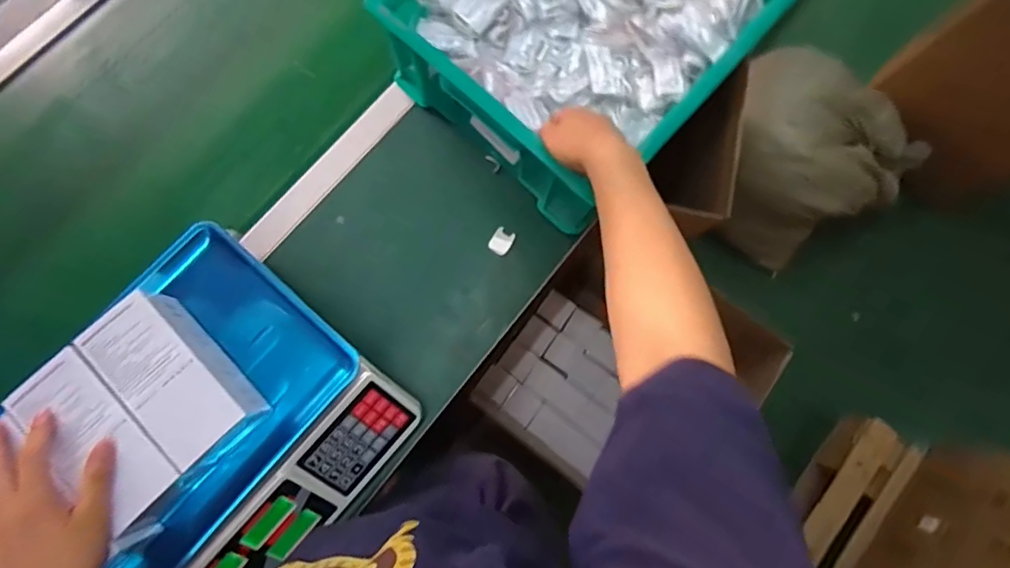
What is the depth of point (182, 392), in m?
0.484
